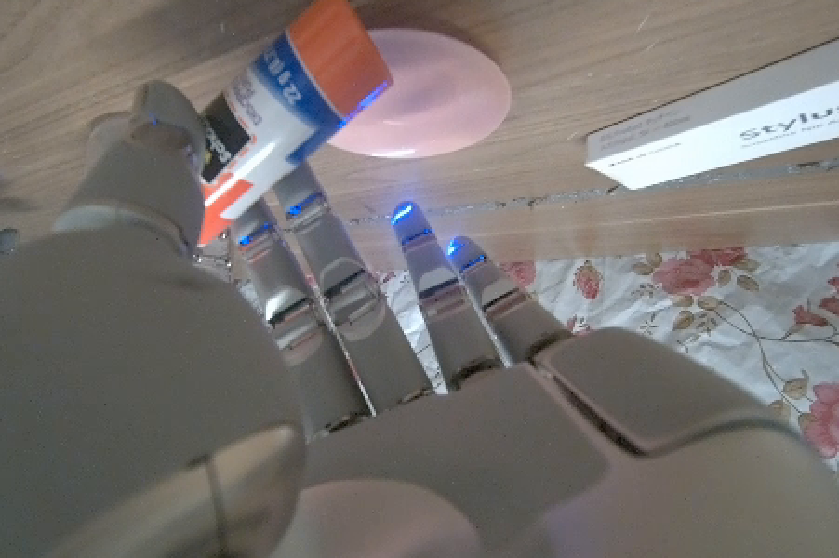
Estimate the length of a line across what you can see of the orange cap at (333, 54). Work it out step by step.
Actual span ≈ 1.8 cm
Edges: (309, 70), (368, 34)
Apparent span = √((368 − 309)² + (70 − 34)²) = 69 px
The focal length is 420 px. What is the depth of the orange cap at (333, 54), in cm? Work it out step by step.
Depth = focal length × actual span ÷ apparent span = 420 × 1.8 ÷ 69 = 11.0 cm
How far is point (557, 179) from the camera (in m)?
0.295
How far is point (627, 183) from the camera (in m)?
0.255
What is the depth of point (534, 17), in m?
0.148
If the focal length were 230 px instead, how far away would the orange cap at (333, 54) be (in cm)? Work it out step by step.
Depth = focal length × actual span ÷ apparent span = 230 × 1.8 ÷ 69 = 6.0 cm
